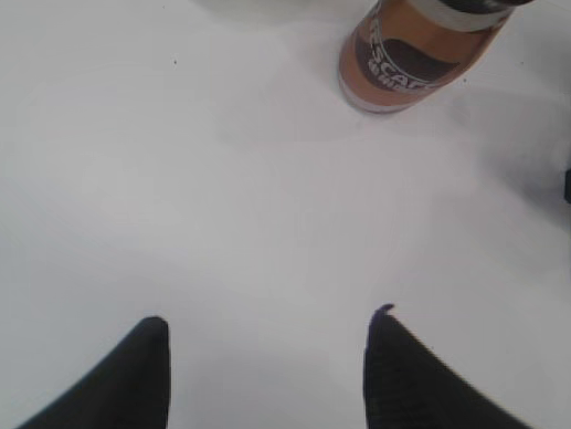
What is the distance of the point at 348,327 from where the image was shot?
32.6 centimetres

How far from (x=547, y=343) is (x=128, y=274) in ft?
0.859

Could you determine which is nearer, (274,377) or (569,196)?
(274,377)

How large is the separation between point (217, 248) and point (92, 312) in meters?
0.077

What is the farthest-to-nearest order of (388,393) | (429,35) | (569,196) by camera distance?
(569,196), (429,35), (388,393)

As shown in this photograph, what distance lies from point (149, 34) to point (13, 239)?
0.453 feet

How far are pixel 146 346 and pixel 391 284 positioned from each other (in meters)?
0.251

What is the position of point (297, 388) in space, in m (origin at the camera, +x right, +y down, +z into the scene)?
(0.007, 0.100, 0.316)

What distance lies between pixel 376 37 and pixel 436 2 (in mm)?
44

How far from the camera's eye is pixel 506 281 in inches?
13.84

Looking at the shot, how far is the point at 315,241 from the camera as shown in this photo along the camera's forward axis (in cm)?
32.6

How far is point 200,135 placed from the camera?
31.6cm

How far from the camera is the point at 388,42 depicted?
0.269 m

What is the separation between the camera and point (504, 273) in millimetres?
352

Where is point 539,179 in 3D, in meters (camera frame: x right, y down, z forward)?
(0.164, -0.023, 0.363)

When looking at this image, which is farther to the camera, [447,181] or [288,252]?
[447,181]

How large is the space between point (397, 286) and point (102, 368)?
0.262m

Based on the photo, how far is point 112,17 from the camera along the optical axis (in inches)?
12.19

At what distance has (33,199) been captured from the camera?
292 millimetres

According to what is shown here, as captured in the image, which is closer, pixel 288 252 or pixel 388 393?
pixel 388 393

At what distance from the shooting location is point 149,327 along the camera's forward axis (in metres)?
0.111

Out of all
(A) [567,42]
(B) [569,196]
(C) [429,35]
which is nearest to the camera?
(C) [429,35]

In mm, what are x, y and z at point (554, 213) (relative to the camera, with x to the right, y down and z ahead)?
(173, 0, 363)
